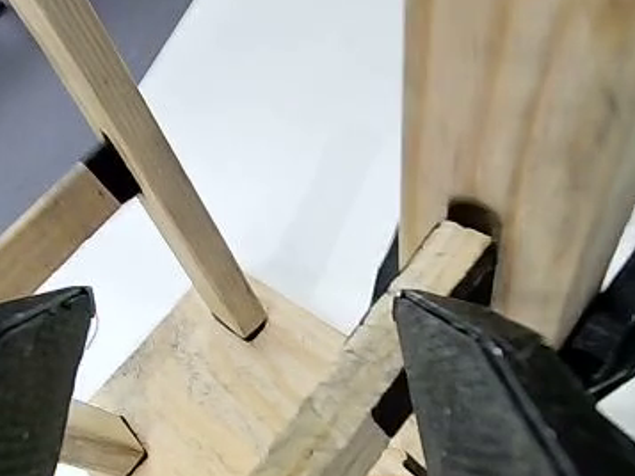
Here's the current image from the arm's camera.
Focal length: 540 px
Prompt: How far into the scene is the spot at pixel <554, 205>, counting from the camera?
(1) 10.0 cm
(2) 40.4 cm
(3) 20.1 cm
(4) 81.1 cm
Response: 1

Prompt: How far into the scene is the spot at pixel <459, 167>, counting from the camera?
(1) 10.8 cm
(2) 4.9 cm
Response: 1

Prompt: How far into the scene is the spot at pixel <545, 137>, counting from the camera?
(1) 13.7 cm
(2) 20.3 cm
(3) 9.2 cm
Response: 3

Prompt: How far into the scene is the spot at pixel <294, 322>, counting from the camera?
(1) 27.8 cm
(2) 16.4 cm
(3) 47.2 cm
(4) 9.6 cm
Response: 1

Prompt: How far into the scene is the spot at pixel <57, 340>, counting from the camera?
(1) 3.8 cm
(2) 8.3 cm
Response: 2

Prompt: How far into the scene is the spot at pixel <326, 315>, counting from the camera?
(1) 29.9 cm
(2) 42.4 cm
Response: 1

